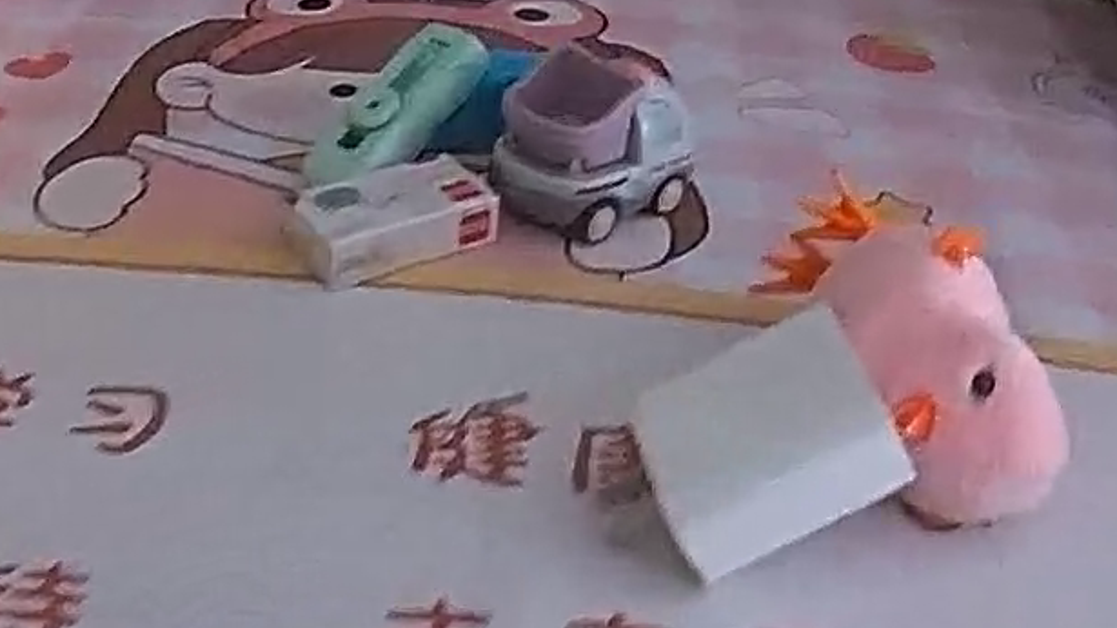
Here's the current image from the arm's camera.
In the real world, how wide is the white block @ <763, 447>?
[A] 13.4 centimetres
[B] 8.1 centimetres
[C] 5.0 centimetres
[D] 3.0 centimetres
C

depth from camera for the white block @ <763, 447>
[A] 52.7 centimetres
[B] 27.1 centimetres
B

